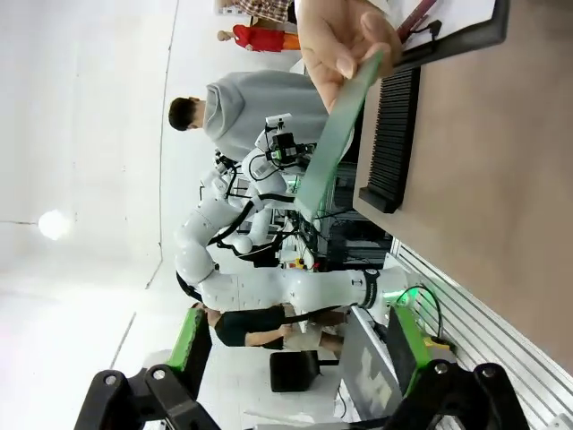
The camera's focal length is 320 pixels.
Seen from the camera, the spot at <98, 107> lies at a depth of 169.2 in.
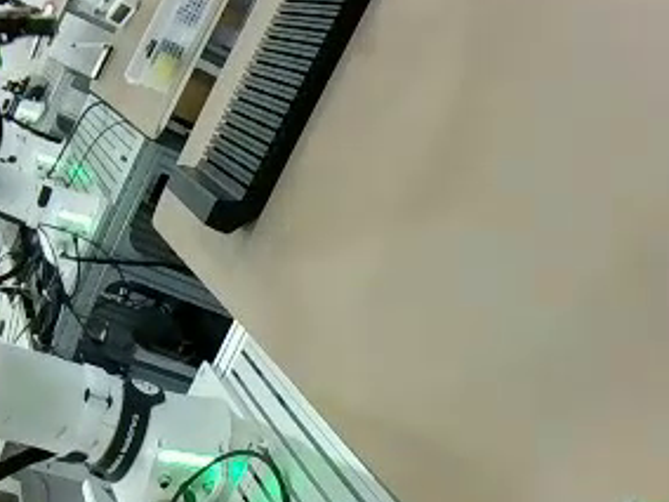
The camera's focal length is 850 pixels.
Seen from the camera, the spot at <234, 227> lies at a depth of 32.7 in.
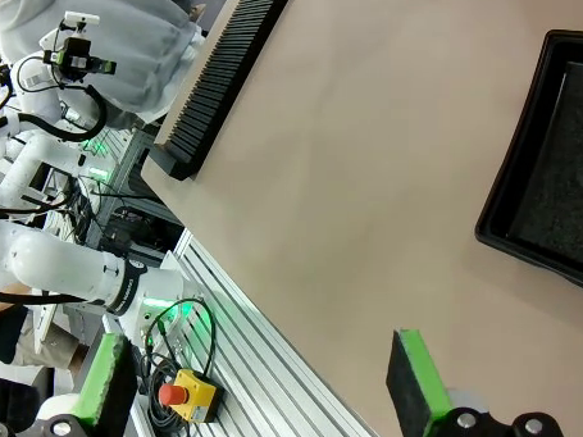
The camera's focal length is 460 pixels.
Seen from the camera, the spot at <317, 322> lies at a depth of 18.3 in.
